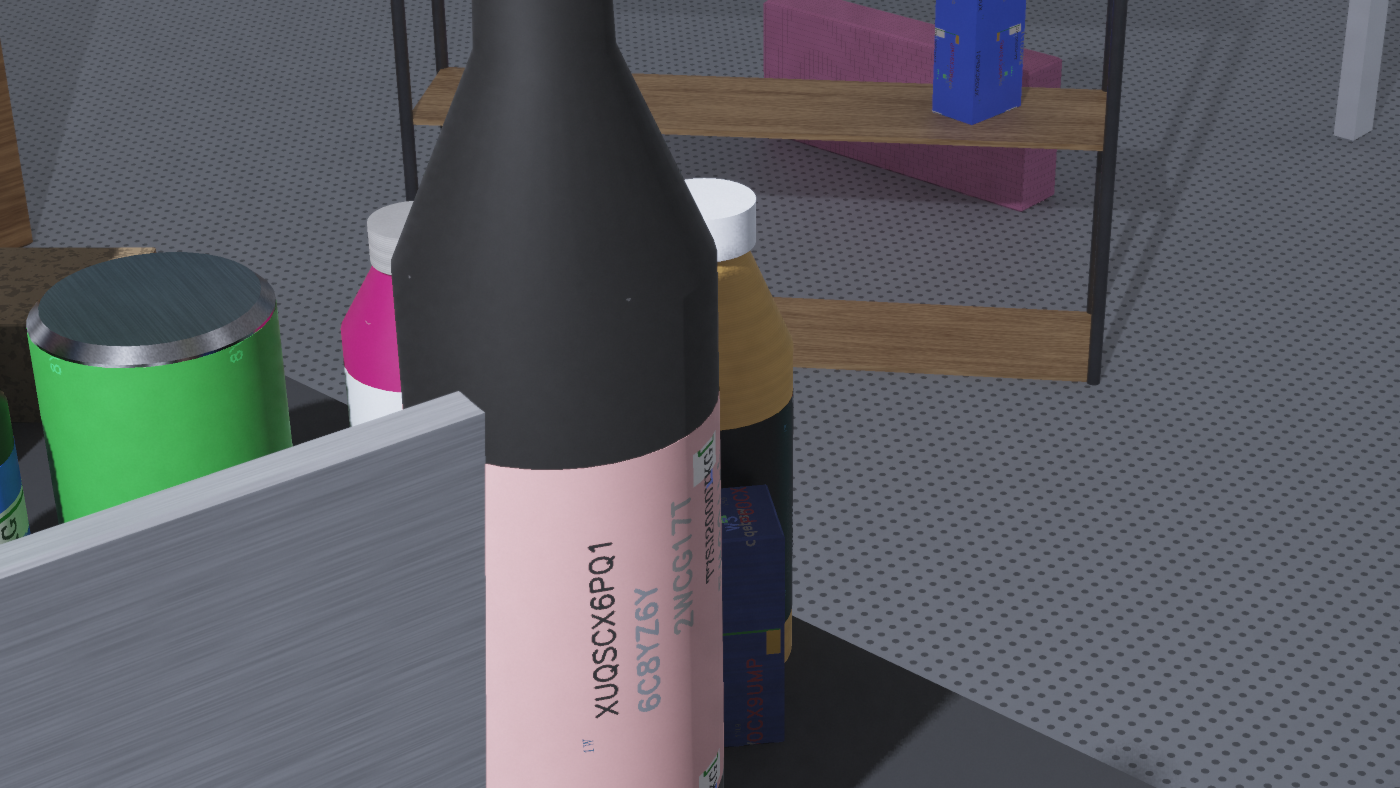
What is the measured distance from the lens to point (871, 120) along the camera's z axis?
2688mm

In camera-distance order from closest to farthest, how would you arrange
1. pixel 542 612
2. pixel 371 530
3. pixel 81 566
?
pixel 81 566 → pixel 371 530 → pixel 542 612

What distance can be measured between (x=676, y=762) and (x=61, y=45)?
349.1 cm

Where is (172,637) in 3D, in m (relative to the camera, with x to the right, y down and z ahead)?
(-0.087, 0.040, 0.387)

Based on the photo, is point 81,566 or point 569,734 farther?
point 569,734

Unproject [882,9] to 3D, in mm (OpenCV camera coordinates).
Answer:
(306, -645, 3948)

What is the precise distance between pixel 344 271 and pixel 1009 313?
0.86 m

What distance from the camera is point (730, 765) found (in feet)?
2.23

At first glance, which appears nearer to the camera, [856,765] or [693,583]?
[693,583]

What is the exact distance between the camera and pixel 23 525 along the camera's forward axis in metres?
0.70

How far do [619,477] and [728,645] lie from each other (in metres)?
0.15

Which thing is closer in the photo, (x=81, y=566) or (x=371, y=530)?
(x=81, y=566)

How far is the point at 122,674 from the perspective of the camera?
1.260 ft

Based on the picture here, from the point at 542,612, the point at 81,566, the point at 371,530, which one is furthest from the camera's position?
the point at 542,612

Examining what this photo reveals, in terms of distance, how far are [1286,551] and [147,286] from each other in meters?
1.87

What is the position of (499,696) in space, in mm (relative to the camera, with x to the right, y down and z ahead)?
(-48, 73, 565)

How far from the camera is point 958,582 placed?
237.0cm

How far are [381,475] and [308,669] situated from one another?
38 millimetres

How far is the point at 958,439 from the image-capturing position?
263.2 cm

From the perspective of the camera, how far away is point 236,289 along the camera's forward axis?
71.3cm

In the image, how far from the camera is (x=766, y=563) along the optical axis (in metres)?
0.66

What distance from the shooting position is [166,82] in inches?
145.18

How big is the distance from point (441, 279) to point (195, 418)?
195mm
